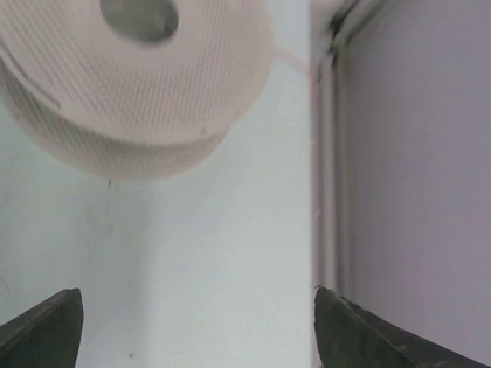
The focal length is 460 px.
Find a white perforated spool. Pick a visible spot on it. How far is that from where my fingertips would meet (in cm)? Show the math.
Where the fingertips would meet: at (196, 299), depth ≈ 14.9 cm
White perforated spool: at (173, 91), depth ≈ 30.0 cm
Forward = object depth - fingertip depth = 30.0 - 14.9 = 15.1 cm
Right of the fingertips ≈ -1.6 cm
Down from the fingertips ≈ -11.9 cm
Total distance = √(forward² + right² + down²) = √(15.1² + (-1.6)² + (-11.9)²) = 19.3 cm
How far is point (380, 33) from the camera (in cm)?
46.4
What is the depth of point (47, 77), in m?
0.271
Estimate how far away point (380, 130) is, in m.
0.439
